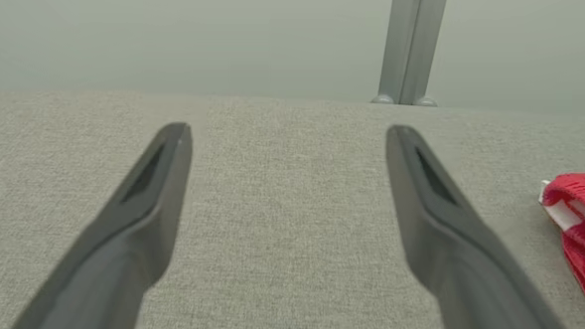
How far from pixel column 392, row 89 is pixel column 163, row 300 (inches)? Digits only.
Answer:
23.9
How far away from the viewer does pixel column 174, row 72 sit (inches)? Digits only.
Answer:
30.2
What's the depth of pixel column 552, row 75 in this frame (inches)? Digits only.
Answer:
30.2
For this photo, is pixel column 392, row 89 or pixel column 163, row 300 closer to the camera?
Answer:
pixel column 163, row 300
